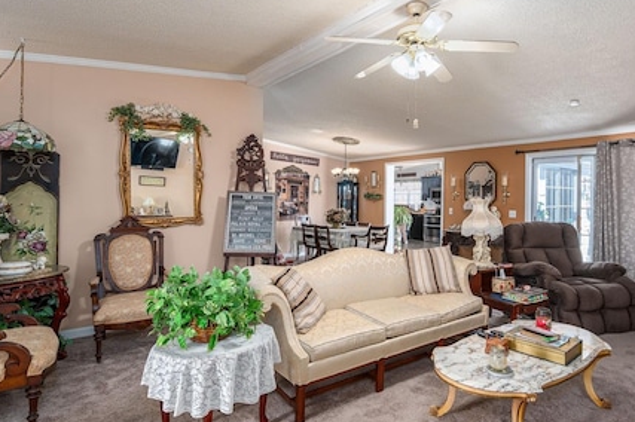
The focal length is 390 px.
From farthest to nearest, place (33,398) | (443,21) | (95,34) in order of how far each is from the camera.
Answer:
1. (95,34)
2. (33,398)
3. (443,21)

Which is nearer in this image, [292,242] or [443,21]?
[443,21]

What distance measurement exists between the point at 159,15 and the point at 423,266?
9.86 feet

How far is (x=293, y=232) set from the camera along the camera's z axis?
8456 millimetres

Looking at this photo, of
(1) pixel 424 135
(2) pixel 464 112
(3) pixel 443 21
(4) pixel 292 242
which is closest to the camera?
(3) pixel 443 21

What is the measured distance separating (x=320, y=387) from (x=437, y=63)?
2291 millimetres

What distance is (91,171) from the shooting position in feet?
13.5

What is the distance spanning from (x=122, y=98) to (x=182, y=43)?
3.36ft

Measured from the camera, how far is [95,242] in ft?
12.5

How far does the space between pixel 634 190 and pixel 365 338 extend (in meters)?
4.68

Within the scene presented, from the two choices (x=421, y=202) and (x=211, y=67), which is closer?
(x=211, y=67)

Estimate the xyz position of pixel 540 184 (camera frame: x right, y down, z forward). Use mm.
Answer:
(3790, -440, 6187)

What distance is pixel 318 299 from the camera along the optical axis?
2.95 meters

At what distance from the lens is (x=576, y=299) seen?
3677mm

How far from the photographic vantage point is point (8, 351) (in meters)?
2.46

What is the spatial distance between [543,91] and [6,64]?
206 inches

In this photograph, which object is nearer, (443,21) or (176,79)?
(443,21)

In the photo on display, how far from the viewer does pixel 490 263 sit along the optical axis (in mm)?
3909

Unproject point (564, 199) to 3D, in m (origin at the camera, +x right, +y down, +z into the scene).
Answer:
(4.08, -0.18, 5.97)

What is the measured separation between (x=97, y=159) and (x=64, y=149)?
0.27m

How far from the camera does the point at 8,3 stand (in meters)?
2.96

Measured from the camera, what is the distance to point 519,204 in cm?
632

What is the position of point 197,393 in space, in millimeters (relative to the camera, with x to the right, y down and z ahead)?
(-560, 878, 2027)
